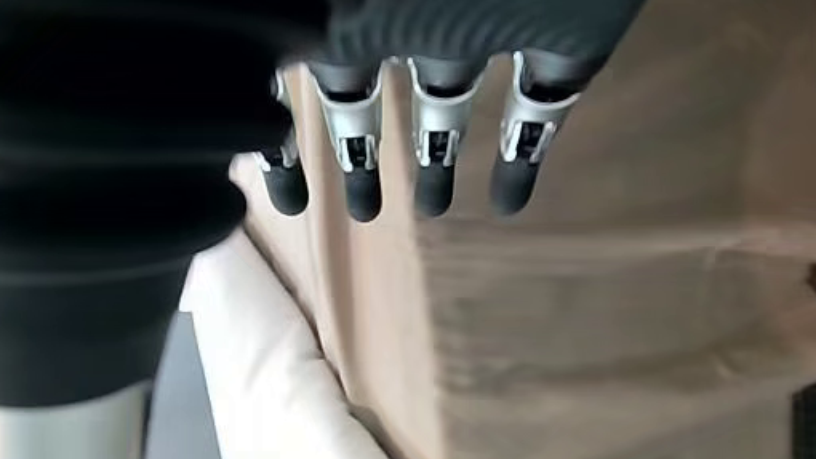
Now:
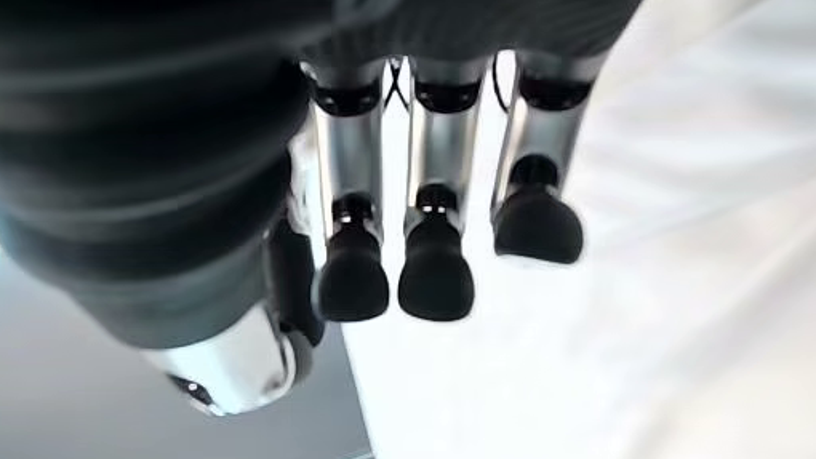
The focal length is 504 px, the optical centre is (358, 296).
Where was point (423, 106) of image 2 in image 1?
moved
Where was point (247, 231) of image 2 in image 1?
on the gripper
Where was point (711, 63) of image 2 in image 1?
[360, 274]
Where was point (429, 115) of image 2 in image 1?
moved
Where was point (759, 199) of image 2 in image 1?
[383, 344]
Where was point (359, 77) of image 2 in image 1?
on the gripper
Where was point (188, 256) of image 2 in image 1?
on the gripper
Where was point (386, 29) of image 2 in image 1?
on the gripper
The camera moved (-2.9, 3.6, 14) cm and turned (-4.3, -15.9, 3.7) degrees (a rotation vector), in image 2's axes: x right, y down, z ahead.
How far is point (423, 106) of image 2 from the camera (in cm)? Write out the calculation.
Match in image 1: it moved, so can't triangulate
Depth by eye ≈ 11.9 cm
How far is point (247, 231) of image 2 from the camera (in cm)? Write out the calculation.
Match in image 1: it moves with the camera, so can't triangulate
Depth by eye ≈ 7.0 cm
